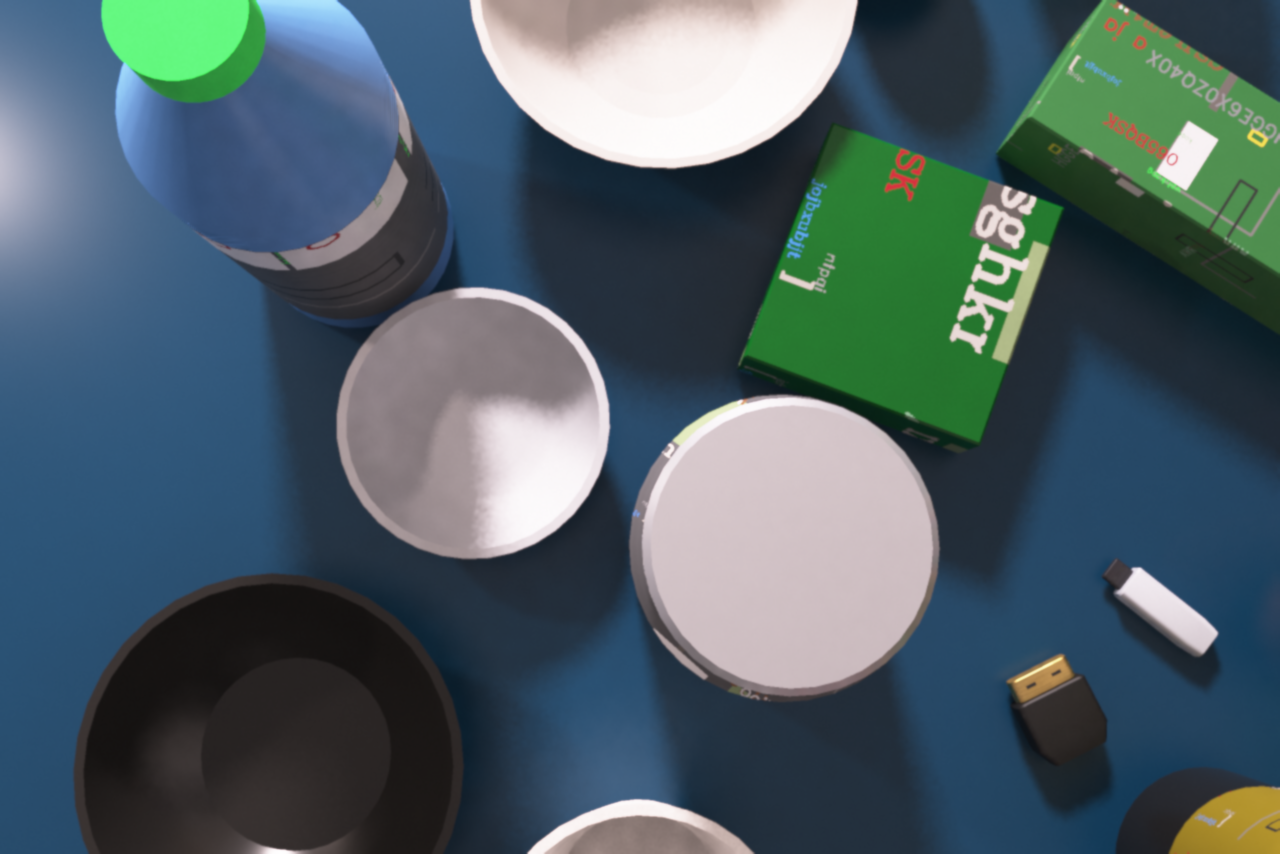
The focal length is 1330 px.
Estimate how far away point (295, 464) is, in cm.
44.4
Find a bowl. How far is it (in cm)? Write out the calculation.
Location: (472, 423)
Opposite edges: (337, 423), (608, 423)
Span in pixels = 608 - 337 = 271 px
True span ≈ 8.6 cm
Distance = focal length * true span / span in pixels = 1330 * 8.6 / 271 = 42.2 cm
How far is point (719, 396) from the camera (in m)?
0.447
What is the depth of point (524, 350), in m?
0.440
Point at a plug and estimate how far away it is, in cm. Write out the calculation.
Location: (1160, 608)
Opposite edges: (1109, 567), (1208, 646)
Span in pixels = sqrt((1208 - 1109)^2 + (646 - 567)^2) = 127 px
True span ≈ 4.0 cm
Distance = focal length * true span / span in pixels = 1330 * 4.0 / 127 = 41.9 cm
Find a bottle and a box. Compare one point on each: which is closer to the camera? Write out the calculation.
Bottle: pixel (282, 149), depth ≈ 30.7 cm
Box: pixel (901, 289), depth ≈ 42.2 cm
Comparison: 30.7 < 42.2
Closer: bottle
